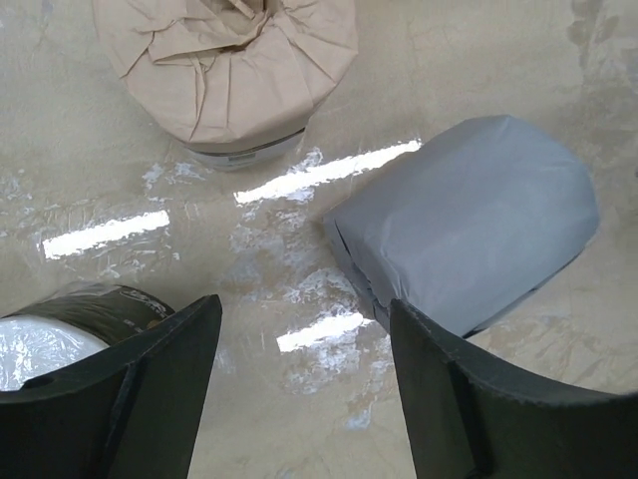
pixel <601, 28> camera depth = 31 cm
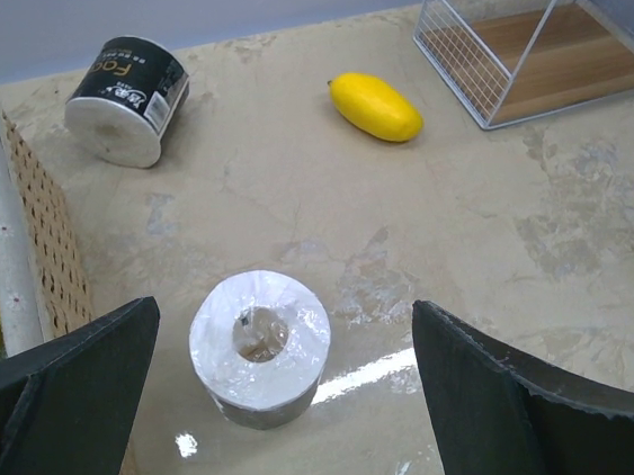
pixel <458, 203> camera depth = 50 cm
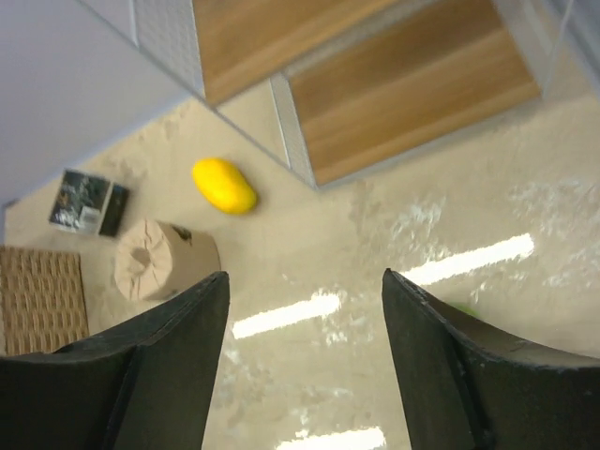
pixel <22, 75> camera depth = 57 cm
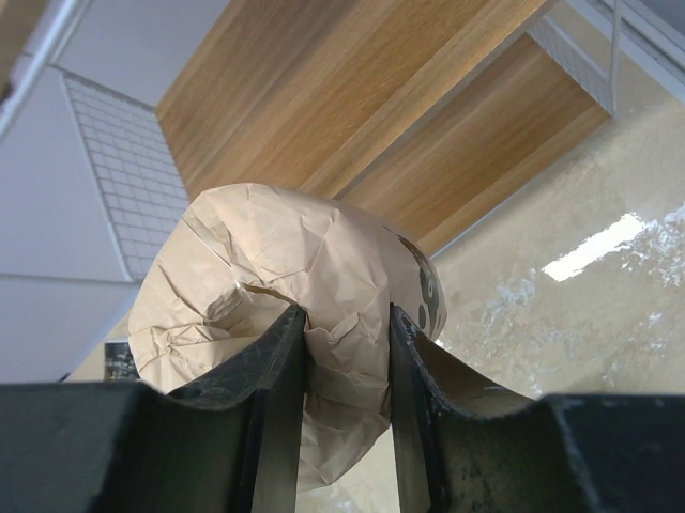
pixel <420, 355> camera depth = 10 cm
